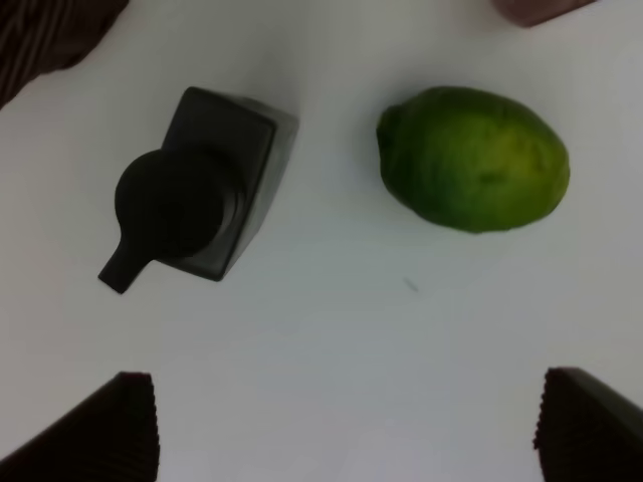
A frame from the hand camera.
The distance from the camera to the surface at (466, 82) is 26.4 cm.
The surface at (635, 327) has a depth from the camera of 28.2 cm.
From where the picture was taken, the surface at (288, 328) is about 30.0 cm away.
The surface at (378, 339) sits 29.6 cm from the camera.
From the lens, the surface at (113, 330) is about 31.0 cm away.
In camera coordinates, the surface at (568, 287) has a depth of 28.2 cm.
The camera depth at the surface at (634, 370) is 28.6 cm.
